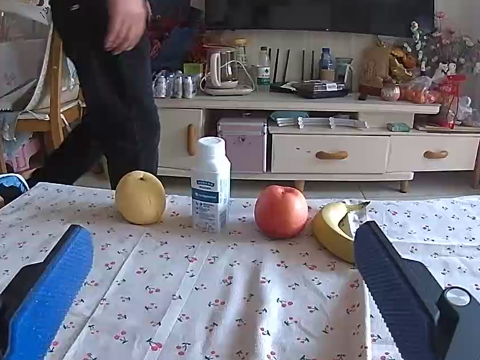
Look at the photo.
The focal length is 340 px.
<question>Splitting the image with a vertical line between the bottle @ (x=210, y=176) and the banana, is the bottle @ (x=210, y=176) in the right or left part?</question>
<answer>left</answer>
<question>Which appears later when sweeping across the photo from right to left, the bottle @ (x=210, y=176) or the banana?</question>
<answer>the bottle</answer>
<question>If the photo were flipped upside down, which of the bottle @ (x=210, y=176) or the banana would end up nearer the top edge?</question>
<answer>the banana</answer>
